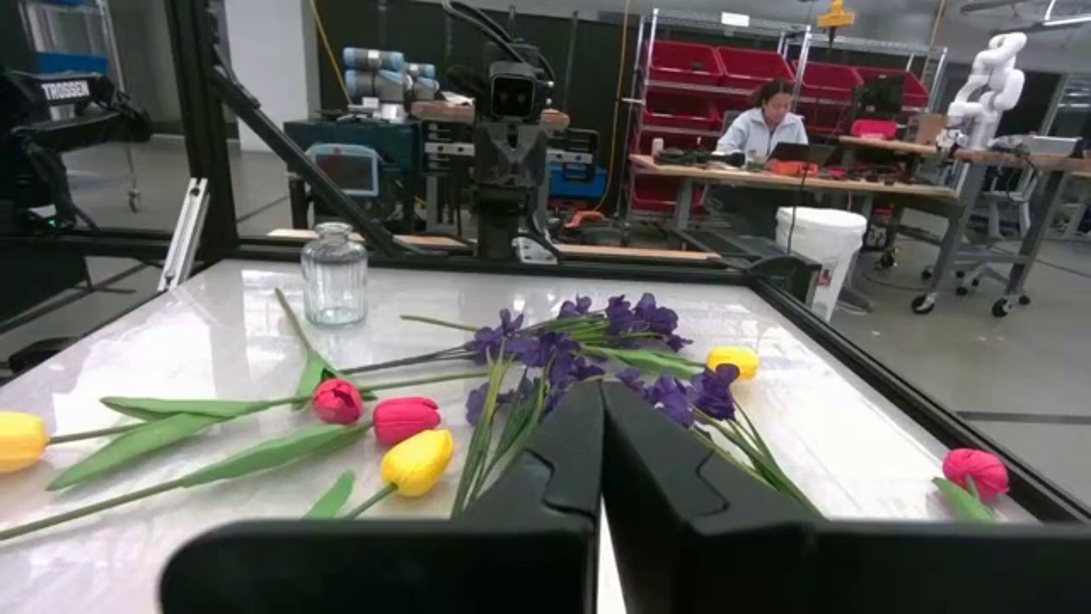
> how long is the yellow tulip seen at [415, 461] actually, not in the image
I'd guess 1.8 inches.
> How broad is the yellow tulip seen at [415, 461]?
About 1.2 inches across.
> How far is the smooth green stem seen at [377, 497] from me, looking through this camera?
That's 12.5 inches.
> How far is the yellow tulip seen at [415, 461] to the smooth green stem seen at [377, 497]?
Around 1.1 inches, point to point.
